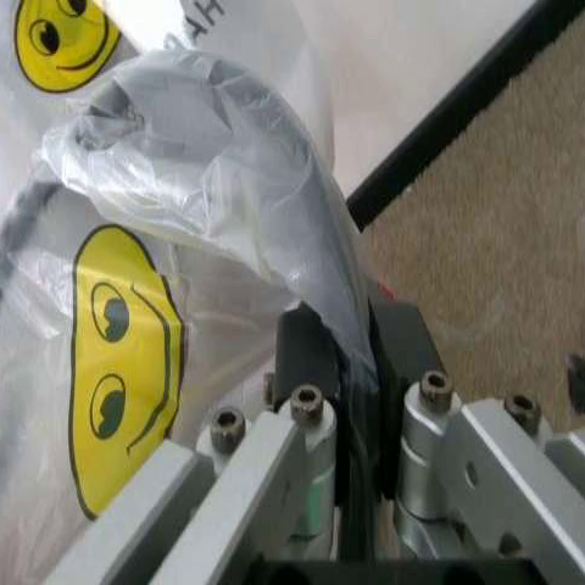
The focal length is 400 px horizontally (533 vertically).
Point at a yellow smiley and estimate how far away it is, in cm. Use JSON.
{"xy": [65, 37], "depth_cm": 30.7}
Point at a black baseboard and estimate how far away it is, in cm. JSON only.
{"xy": [455, 122], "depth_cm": 47.5}
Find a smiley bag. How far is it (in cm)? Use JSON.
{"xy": [179, 213], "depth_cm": 13.5}
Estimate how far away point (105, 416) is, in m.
0.176
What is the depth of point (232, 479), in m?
0.067
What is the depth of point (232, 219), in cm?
12.4
